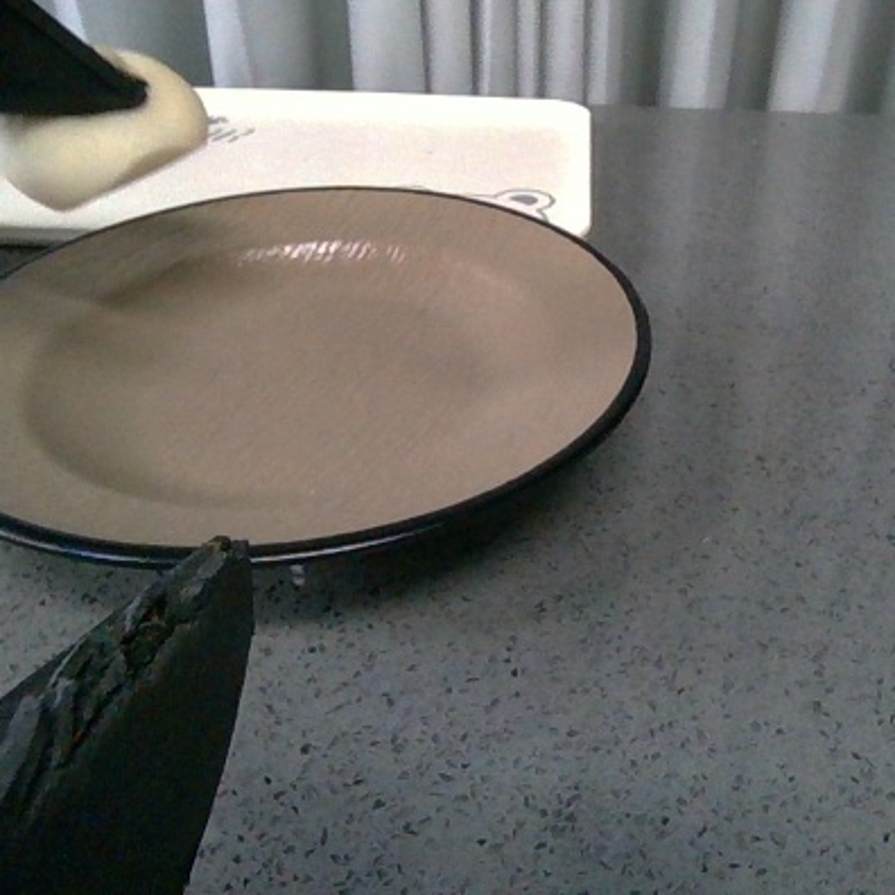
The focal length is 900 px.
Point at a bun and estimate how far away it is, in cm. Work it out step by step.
Location: (96, 129)
Edges: (4, 171), (183, 81)
Span in pixels = √((183 − 4)² + (171 − 81)²) = 200 px
Physical span ≈ 6.5 cm
Depth = focal length × physical span / span in pixels = 900 × 6.5 / 200 = 29.2 cm
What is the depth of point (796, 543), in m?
0.270
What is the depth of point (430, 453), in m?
0.276
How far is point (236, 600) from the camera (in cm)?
9.4
